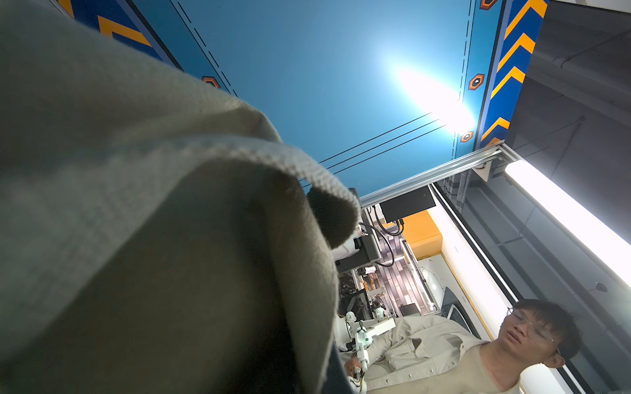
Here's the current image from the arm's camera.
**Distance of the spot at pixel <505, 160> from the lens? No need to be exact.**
78 cm

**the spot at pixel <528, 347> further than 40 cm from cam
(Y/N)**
Y

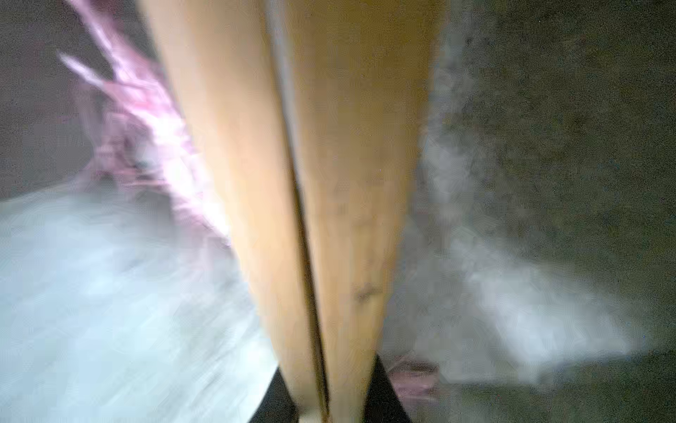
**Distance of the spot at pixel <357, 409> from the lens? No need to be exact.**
6 cm

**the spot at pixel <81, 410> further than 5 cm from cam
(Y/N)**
Y

